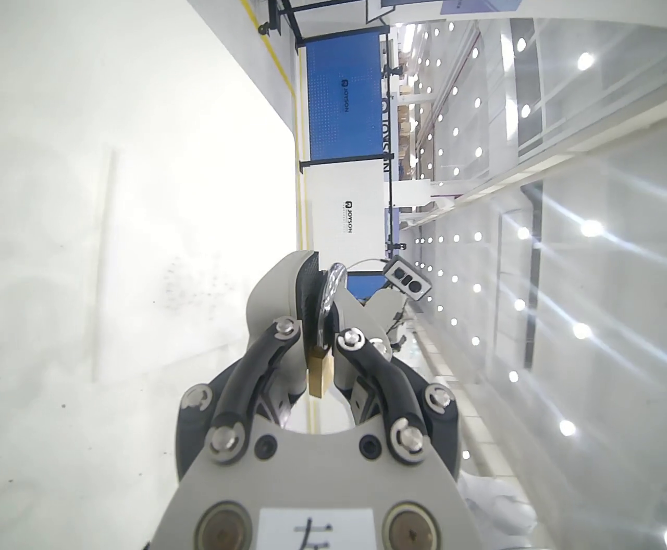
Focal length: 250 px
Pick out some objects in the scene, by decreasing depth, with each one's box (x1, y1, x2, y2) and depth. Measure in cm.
white partition panel: [384, 179, 446, 208]; 594.5 cm
white partition panel: [304, 160, 387, 268]; 314.2 cm
blue partition panel: [347, 271, 387, 300]; 312.4 cm
blue partition panel: [306, 33, 383, 160]; 287.5 cm

